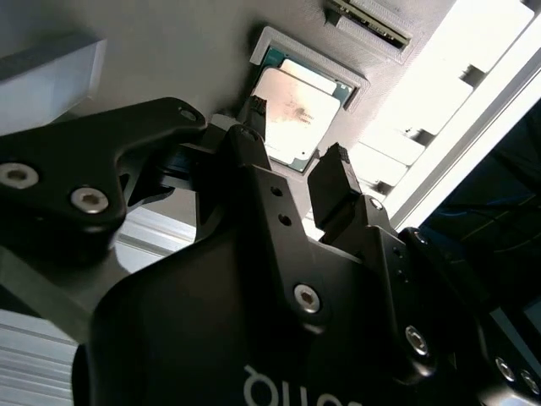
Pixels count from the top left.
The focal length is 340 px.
Would you say point (404,257) lies more than 200 mm from where the camera is? Answer: No
What distance is point (511,274) from the camera at? Tell me briefly. Answer: 1398 mm, roughly.
Given 2000 mm, is point (527,216) nearer the camera than that? Answer: Yes
how much deeper in the frame is point (510,269) than point (143,74)
Tell me briefly. Answer: Just about 1210 mm.
distance camera point (379,78)
Tell me briefly. Answer: Looks like 172 mm.
Depth to point (279,172), please. Answer in a sentence. Answer: Its depth is about 189 mm.
